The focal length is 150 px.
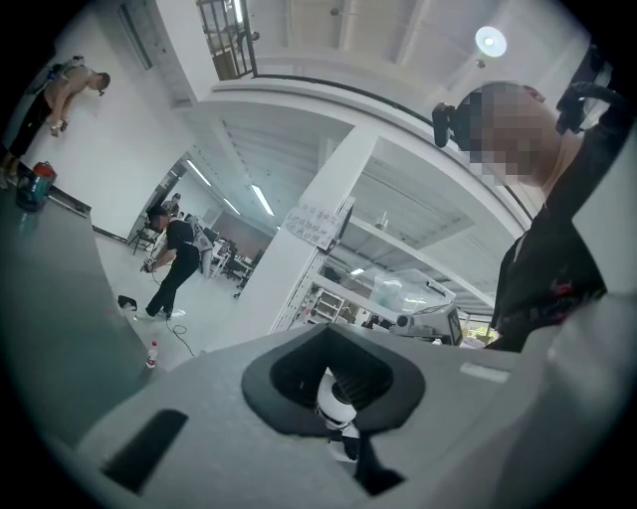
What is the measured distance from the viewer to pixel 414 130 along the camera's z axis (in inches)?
40.25

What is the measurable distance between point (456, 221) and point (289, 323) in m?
2.272

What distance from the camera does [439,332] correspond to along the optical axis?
16.3 centimetres

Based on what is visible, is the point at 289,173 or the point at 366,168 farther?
the point at 289,173

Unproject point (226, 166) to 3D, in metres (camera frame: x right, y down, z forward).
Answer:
(-2.435, -2.229, 3.156)

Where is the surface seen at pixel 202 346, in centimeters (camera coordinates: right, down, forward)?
(-153.6, 120.3, 145.5)

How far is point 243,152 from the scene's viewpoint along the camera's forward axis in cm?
239.5

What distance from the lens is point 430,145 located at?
1.050 meters

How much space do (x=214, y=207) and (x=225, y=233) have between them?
1.069m

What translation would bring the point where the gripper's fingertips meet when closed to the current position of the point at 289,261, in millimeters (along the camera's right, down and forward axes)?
(-172, -11, 633)

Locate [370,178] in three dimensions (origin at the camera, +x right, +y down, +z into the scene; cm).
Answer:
(63.6, -97.9, 179.0)

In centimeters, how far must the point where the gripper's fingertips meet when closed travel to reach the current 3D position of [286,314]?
73.6

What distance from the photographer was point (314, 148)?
173.5cm

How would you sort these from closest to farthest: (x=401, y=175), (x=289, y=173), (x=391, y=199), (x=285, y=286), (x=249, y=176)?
1. (x=285, y=286)
2. (x=401, y=175)
3. (x=391, y=199)
4. (x=289, y=173)
5. (x=249, y=176)

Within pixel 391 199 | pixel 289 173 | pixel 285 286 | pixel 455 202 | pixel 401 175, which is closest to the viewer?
pixel 285 286

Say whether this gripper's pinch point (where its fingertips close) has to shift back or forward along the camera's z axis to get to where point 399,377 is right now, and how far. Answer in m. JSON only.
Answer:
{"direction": "back", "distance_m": 0.058}

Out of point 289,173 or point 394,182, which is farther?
point 289,173

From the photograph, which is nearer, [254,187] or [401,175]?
[401,175]

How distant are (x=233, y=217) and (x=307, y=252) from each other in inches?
199.40

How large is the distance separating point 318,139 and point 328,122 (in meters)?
0.523

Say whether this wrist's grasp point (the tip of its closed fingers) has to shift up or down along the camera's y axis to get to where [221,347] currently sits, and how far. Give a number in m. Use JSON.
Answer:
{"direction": "down", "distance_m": 0.432}

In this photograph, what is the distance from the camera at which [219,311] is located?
2474 millimetres

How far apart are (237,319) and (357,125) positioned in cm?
164.1

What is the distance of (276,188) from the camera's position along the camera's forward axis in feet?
10.259

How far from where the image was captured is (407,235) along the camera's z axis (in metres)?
2.442

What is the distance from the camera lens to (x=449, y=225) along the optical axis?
1.707 m

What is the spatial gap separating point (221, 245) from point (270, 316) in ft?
14.413
